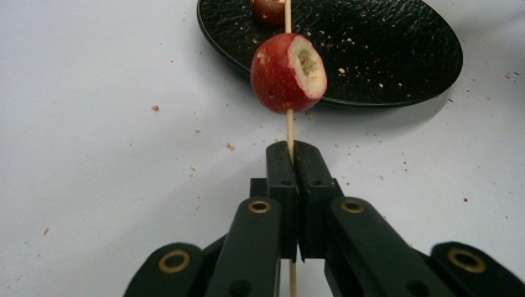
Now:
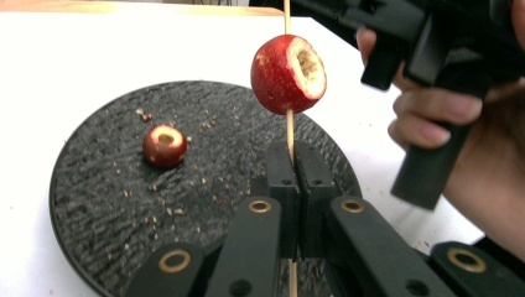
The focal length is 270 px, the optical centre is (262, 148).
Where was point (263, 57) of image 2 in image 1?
moved
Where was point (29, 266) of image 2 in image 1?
[204, 92]
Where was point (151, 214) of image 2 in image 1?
hidden
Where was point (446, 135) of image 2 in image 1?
out of view
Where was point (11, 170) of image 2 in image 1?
[157, 40]
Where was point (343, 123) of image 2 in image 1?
out of view
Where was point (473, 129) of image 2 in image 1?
out of view
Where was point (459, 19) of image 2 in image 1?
out of view
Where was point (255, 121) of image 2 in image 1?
out of view
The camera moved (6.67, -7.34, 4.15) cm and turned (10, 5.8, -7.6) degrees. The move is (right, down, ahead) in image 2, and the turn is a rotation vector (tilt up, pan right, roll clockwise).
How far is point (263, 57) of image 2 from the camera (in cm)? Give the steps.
Match in image 1: it moved, so can't triangulate
Depth by eye ≈ 8.7 cm
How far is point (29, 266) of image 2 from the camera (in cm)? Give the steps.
Match in image 1: (204, 92)
Lens distortion: small
Corrected for the turn = (204, 92) rotated by (-10, -5.8, 7.6) degrees = (181, 130)
Parallax in x = 181 − 29 = 152 px
Pixels from centre = 181 − 262 = -81 px
Depth = (focal length × move right − pixels from centre × move ahead) ÷ parallax = (270 × 6.67 − (-81) × 4.15) ÷ 152 = (1800.9 − (-336.15)) ÷ 152 = 2137.05 ÷ 152 = 14.1 cm
